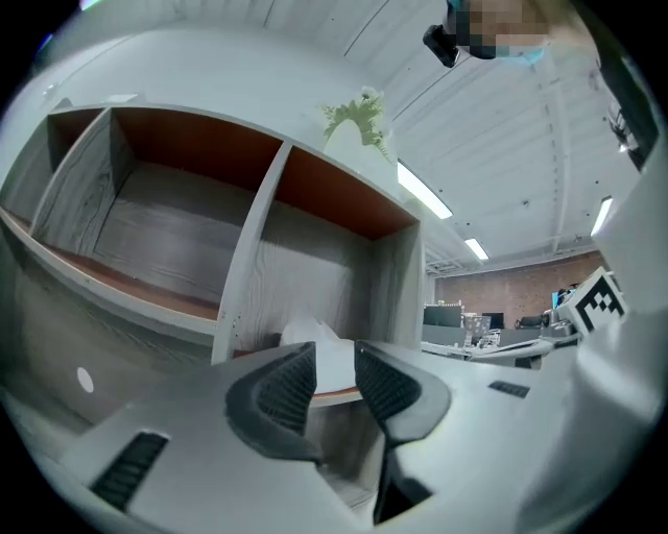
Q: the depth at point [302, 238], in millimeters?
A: Close to 281 millimeters.
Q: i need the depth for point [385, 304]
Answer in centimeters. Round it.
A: About 29 centimeters from the camera.
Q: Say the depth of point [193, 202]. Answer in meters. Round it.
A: Somewhere near 0.19 meters.
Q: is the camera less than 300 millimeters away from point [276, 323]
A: Yes.
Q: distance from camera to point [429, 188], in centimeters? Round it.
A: 145 centimeters from the camera.
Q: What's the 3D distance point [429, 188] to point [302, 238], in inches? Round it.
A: I'd say 70 inches.
